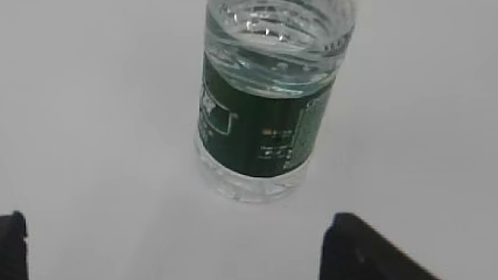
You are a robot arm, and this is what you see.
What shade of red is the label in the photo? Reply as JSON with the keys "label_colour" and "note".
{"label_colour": "dark green", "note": "The label is not red."}
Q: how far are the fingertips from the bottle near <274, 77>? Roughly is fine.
About 5 in
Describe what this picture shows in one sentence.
A clear bottle with a dark green label and clear liquid inside stands on a plain pale grey surface, with the dark tips of a gripper at the lower edges.
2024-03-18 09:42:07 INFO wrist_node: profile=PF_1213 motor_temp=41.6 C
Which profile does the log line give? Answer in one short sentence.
The profile is PF_1213.
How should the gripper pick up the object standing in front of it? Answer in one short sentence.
Close gently around its middle and keep it upright so that it isn't squashed or spilled.
